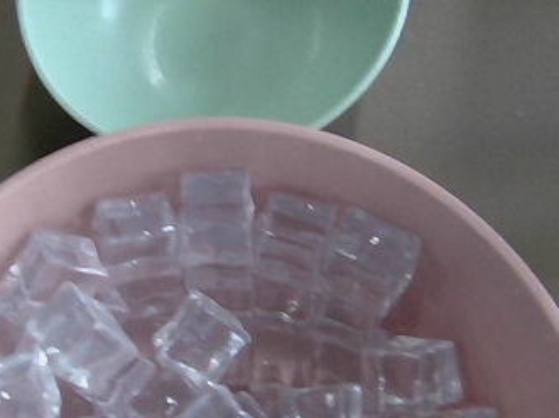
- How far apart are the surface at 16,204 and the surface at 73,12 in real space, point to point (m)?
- 0.111 m or so.
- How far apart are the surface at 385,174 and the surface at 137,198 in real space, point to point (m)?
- 0.079 m or so.
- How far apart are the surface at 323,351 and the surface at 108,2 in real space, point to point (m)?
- 0.172 m or so.
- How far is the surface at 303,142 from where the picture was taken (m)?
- 0.221 m from the camera.
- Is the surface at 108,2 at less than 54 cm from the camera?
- Yep
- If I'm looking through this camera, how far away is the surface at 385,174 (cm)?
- 22.0 cm from the camera.
